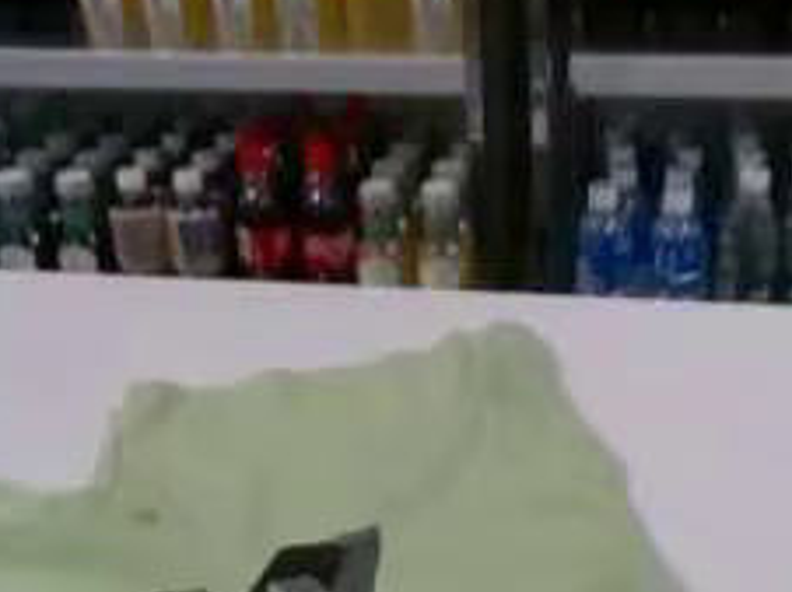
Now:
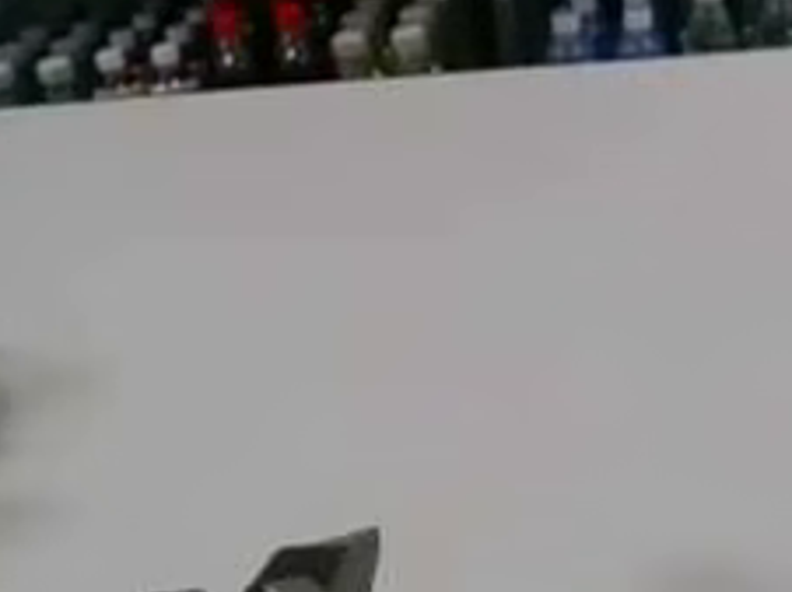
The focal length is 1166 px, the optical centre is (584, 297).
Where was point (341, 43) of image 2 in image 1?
[369, 192]
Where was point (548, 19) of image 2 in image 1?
[585, 189]
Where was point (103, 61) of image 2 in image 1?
[123, 179]
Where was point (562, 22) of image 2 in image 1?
[599, 195]
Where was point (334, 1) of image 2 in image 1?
[368, 144]
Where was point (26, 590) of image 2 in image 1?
out of view
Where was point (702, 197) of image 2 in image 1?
[731, 500]
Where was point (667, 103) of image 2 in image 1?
[701, 362]
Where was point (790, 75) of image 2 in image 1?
out of view
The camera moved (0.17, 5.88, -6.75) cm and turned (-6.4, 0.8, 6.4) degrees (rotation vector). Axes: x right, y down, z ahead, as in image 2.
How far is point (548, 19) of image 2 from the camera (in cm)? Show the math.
In image 1: (585, 189)
Lens distortion: small
Without the rotation = (585, 189) rotated by (6.4, -0.8, -6.4) degrees = (549, 57)
Disparity in y = 57 − 19 = 38 px
Pixels from centre = 57 − 297 = -240 px
Depth = (focal length × move down − pixels from centre × move ahead) ÷ disparity = (1166 × 5.88 − (-240) × (-6.75)) ÷ 38 = (6856.08 − 1620) ÷ 38 = 5236.08 ÷ 38 = 137.8 cm
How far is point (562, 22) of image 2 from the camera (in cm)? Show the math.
In image 1: (599, 195)
Lens distortion: small
Without the rotation = (599, 195) rotated by (6.4, -0.8, -6.4) degrees = (564, 62)
Disparity in y = 62 − 22 = 40 px
Pixels from centre = 62 − 297 = -235 px
Depth = (focal length × move down − pixels from centre × move ahead) ÷ disparity = (1166 × 5.88 − (-235) × (-6.75)) ÷ 40 = (6856.08 − 1586.25) ÷ 40 = 5269.83 ÷ 40 = 131.7 cm
